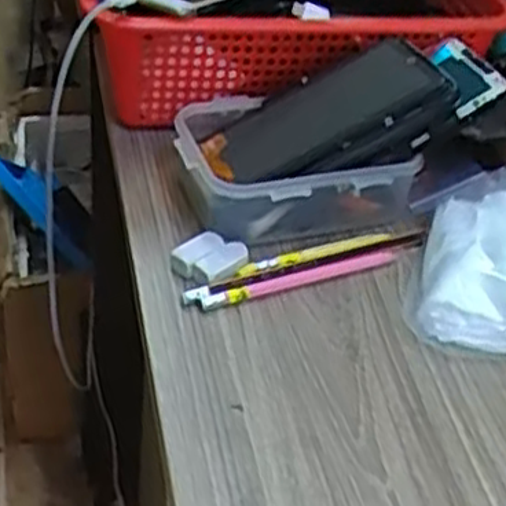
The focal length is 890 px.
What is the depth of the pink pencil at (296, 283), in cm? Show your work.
Edges: (199, 305), (396, 254)
Real size parallel to the image plane ≈ 11.5 cm
Apparent size = √((396 - 199)² + (305 - 254)²) = 203 px
Depth = focal length · real size / apparent size = 890 · 11.5 / 203 = 50.4 cm
